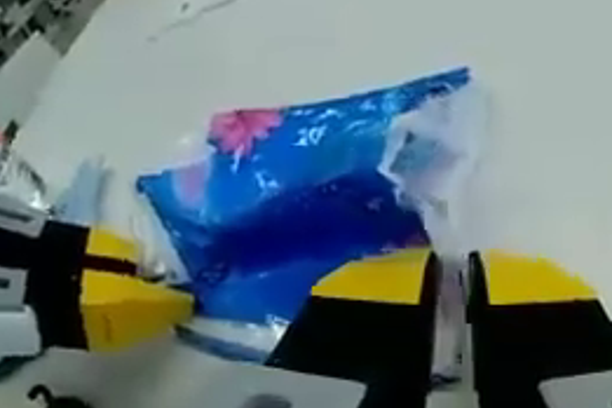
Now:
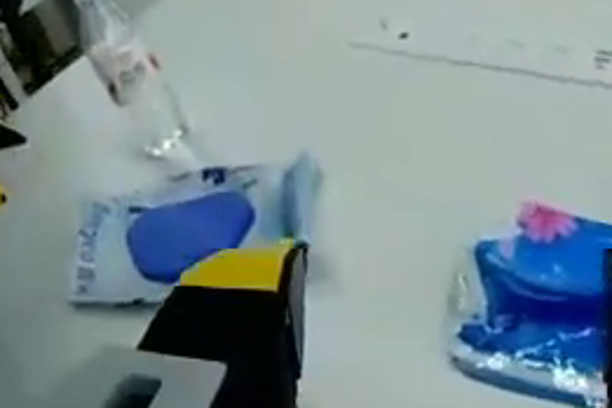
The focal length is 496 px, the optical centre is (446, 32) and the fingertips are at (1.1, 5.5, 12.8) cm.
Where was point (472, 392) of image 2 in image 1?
[202, 367]
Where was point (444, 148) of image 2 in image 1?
[197, 95]
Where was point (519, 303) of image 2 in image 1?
[223, 247]
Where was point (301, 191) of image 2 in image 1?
[84, 195]
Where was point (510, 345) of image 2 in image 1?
[220, 305]
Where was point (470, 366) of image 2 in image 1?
[193, 336]
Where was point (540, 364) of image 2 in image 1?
[256, 325]
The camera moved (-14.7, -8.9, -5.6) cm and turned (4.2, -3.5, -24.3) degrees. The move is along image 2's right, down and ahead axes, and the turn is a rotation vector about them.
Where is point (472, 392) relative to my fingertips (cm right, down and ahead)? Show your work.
Same point in image 1: (202, 367)
Lens distortion: too large to triangulate
Depth ~ 19.6 cm
Right of the camera ~ 1.3 cm
Down from the camera ~ 17.7 cm
From the fingertips = (right, down, depth) - fingertips = (1.3, 17.7, 19.6) - (1.1, 5.5, 12.8) = (0.2, 12.2, 6.8) cm
Would the fingertips close on that exact spot? no
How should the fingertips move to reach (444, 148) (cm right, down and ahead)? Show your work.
Same point in image 1: (197, 95)
Lens distortion: too large to triangulate
Depth ~ 35.2 cm
Right of the camera ~ -0.2 cm
Down from the camera ~ 8.4 cm
From the fingertips = (right, down, depth) - fingertips = (-0.2, 8.4, 35.2) - (1.1, 5.5, 12.8) = (-1.3, 2.9, 22.4) cm
Would the fingertips close on that exact spot? no
